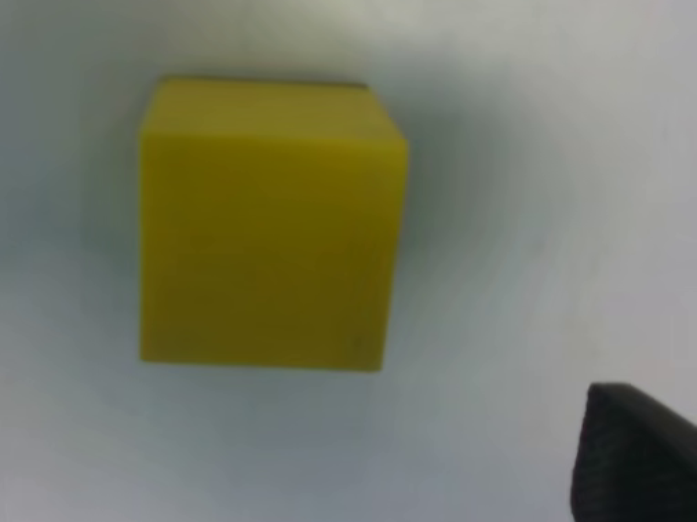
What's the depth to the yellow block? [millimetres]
Looks like 126mm.

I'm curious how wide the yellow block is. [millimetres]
40mm wide.

